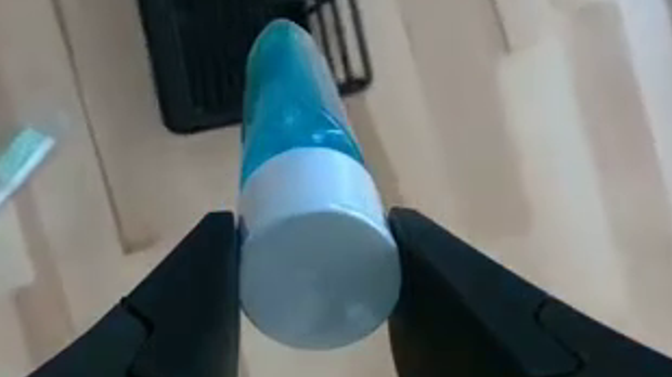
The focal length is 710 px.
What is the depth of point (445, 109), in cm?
38.7
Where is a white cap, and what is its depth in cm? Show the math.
Location: (300, 167)
Edges: (317, 148), (322, 347)
Size in the image = sqrt((322 - 317)^2 + (347 - 148)^2) = 199 px
Actual size ≈ 2.8 cm
Depth = focal length * actual size / size in the image = 710 * 2.8 / 199 = 10.0 cm
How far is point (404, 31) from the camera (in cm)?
38.1
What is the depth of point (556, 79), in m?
0.400
